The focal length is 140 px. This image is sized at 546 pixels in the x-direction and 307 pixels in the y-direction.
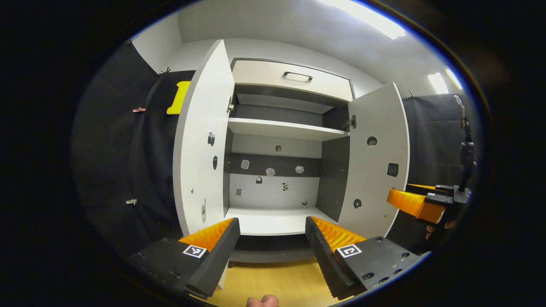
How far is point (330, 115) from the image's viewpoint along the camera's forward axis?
0.760 ft

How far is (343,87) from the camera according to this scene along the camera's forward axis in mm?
171

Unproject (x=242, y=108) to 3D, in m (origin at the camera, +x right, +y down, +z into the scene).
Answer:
(-0.057, -0.103, 0.242)

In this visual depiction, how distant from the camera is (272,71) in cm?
16.2

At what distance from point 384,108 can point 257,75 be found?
0.554 ft

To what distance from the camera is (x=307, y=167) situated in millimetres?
261

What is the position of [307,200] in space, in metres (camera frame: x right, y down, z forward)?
(0.073, 0.105, 0.261)

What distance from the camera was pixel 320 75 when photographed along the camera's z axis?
0.557 ft

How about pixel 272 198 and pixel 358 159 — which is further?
pixel 272 198

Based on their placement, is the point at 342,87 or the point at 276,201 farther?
the point at 276,201

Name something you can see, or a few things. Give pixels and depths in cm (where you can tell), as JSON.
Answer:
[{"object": "dark bar handle", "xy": [297, 75], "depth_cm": 16.6}, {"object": "pale wood floor", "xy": [273, 281]}]

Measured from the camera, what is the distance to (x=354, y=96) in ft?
0.556

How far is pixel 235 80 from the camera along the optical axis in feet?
0.515

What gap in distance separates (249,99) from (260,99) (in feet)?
0.072

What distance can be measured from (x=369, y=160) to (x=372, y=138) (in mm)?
29

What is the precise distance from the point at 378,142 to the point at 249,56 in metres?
0.389

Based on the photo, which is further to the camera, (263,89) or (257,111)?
(257,111)

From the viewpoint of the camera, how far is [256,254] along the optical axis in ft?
0.638
